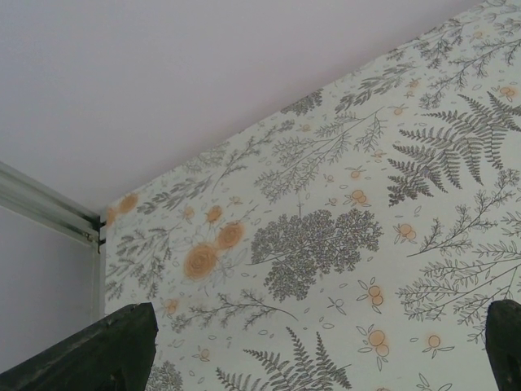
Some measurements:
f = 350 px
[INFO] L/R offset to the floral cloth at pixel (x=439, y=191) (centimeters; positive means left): -11
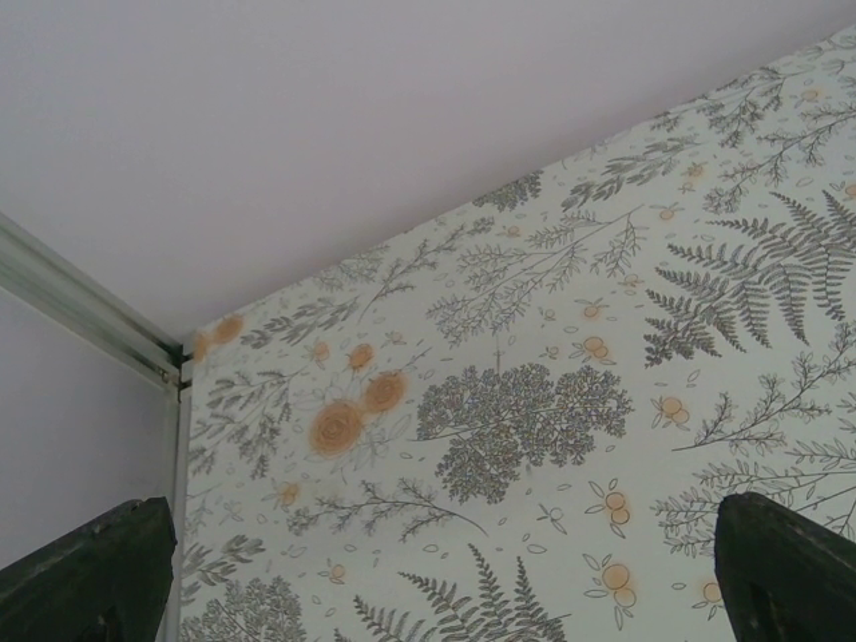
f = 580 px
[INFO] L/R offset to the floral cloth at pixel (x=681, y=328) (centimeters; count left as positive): -14
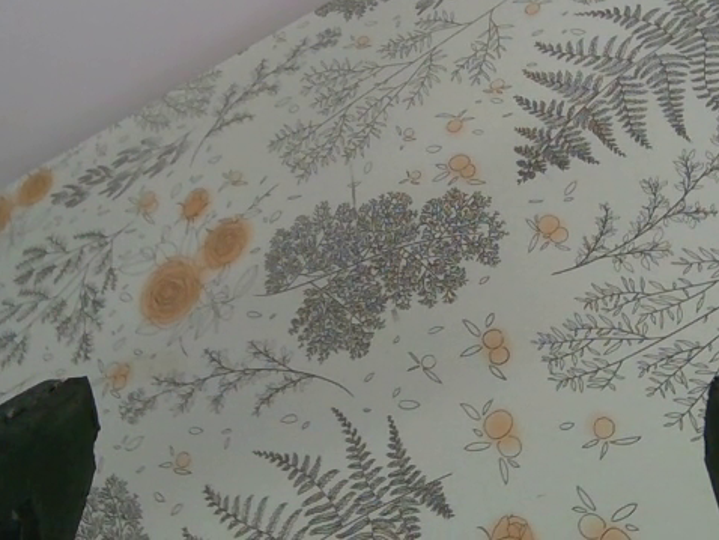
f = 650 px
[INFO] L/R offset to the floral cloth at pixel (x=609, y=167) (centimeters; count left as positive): -10
